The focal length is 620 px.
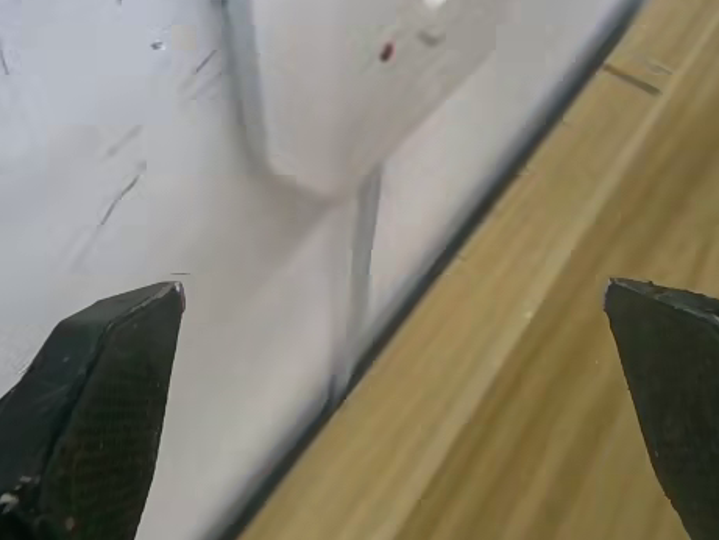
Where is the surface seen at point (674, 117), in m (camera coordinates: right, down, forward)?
(0.215, -0.104, 0.421)

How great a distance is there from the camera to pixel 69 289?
12.3cm

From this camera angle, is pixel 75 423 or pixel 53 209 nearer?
pixel 75 423

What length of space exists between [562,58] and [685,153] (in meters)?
0.101

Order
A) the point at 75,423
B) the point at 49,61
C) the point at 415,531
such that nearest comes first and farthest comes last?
1. the point at 75,423
2. the point at 49,61
3. the point at 415,531

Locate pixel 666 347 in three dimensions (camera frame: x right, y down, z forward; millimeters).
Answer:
(42, 11, 87)

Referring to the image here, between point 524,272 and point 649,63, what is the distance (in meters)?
0.228

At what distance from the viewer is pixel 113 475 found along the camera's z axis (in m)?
0.071

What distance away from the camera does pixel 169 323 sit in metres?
0.094

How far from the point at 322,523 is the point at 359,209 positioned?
140 mm

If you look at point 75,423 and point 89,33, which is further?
point 89,33

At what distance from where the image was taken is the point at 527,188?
1.241 ft

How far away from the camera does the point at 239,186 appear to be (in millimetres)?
148

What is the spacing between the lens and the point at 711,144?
1.346ft

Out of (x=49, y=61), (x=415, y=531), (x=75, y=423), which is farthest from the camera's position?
(x=415, y=531)

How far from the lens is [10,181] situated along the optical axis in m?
0.102

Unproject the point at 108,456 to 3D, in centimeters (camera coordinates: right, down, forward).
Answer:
(-2.9, 2.1, 7.0)

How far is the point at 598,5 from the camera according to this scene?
43.0 centimetres

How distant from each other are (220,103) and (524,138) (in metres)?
0.320

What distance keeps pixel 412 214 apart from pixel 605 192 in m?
0.157

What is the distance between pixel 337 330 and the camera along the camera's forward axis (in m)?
0.280

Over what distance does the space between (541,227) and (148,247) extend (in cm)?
27.3

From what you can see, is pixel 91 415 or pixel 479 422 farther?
pixel 479 422
